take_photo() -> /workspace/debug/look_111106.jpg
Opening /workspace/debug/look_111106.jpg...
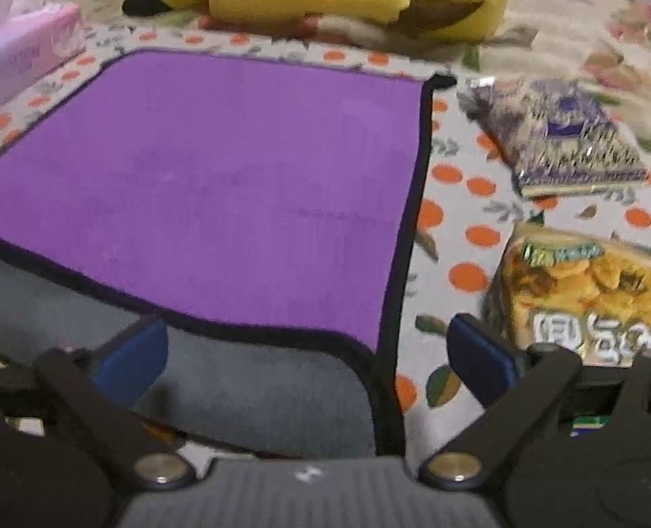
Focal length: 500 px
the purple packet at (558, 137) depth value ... 31cm
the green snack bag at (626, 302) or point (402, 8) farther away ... point (402, 8)
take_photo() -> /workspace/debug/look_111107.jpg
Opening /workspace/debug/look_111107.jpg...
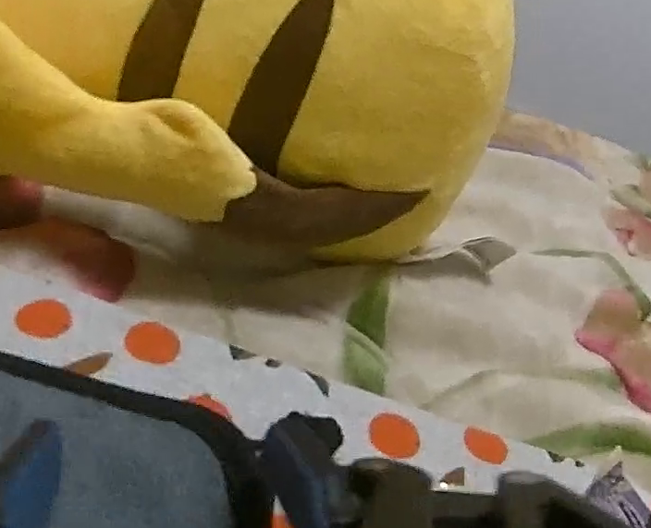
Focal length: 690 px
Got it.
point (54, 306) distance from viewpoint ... 25cm
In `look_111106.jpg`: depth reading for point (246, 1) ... 47cm
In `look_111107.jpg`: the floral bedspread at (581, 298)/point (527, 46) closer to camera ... the floral bedspread at (581, 298)
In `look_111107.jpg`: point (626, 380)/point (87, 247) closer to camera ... point (87, 247)
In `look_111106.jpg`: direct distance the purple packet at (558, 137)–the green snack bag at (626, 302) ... 16cm
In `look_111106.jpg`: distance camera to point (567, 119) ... 32cm
